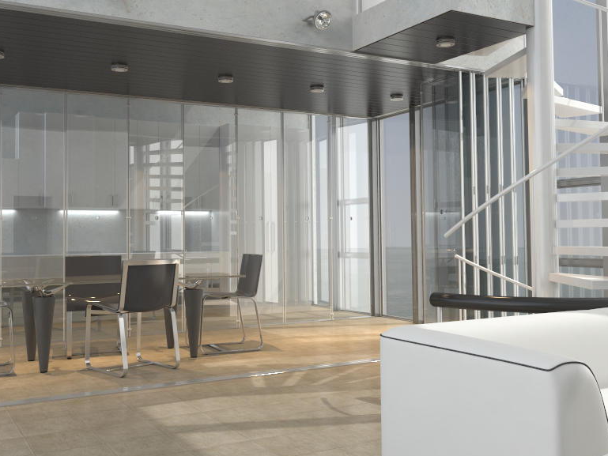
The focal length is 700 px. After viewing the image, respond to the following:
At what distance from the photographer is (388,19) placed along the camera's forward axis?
5.60m

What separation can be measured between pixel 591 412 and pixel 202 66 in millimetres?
5115

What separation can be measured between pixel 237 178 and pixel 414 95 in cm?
231

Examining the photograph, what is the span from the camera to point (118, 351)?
6.75 metres

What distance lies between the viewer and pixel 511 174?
7044 mm

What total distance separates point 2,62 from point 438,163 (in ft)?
13.9

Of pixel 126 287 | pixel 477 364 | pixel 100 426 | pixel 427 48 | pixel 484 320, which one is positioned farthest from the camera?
pixel 427 48

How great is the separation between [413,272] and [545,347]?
560 centimetres

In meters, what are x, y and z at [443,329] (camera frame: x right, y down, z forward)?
(0.59, 0.43, 2.98)

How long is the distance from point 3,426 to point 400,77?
15.9 feet

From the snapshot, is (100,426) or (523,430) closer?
(523,430)

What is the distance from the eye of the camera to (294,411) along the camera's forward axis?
4.43 m

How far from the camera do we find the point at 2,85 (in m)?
7.17

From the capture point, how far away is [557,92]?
6163mm

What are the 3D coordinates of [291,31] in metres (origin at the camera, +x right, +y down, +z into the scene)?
(-0.10, -1.63, 5.75)

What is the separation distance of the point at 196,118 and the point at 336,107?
174cm

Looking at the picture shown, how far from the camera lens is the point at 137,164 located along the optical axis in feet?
25.8

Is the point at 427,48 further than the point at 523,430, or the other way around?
the point at 427,48

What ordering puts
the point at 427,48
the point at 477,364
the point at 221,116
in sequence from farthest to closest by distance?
the point at 221,116
the point at 427,48
the point at 477,364

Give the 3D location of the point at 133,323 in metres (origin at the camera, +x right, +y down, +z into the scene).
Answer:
(-1.90, 1.06, 7.82)

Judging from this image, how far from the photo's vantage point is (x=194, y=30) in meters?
5.32

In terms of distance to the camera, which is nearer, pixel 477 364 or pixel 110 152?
pixel 477 364

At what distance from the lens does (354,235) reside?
9358 millimetres
